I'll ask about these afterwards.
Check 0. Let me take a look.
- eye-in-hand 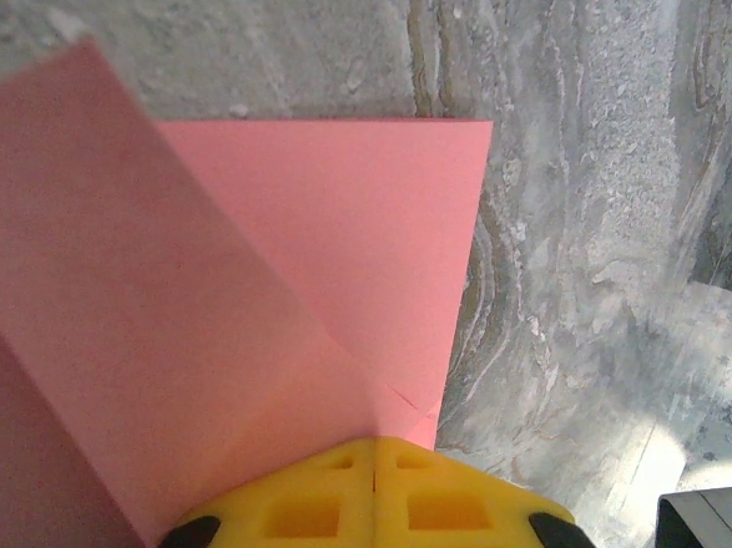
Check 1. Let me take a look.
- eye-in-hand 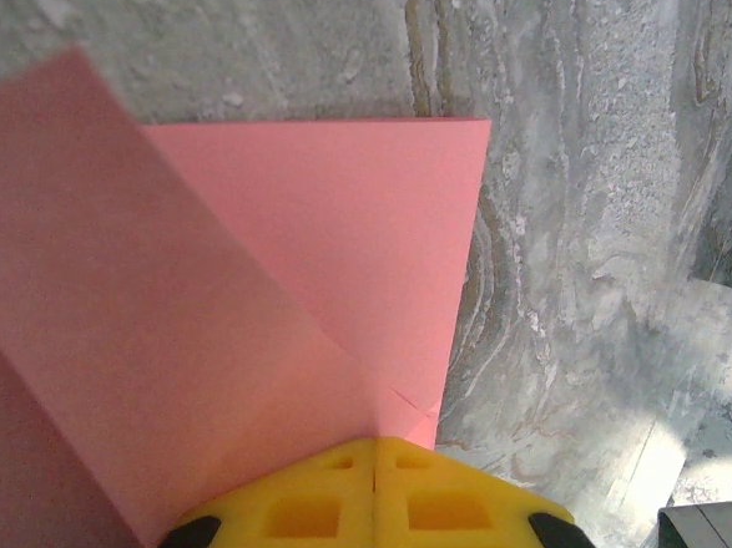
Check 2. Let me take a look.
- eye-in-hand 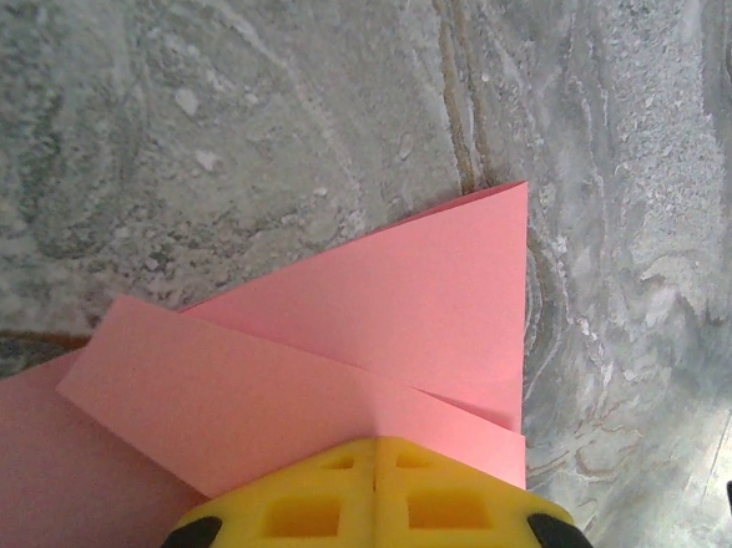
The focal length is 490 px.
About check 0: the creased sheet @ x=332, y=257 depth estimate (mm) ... 69
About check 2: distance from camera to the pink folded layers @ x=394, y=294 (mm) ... 83
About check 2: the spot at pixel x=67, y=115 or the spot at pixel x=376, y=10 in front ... spot at pixel x=67, y=115
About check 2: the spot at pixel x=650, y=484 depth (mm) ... 228
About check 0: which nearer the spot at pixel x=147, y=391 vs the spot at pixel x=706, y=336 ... spot at pixel x=147, y=391
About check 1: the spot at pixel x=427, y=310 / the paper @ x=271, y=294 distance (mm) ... 35
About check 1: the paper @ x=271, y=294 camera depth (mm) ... 64
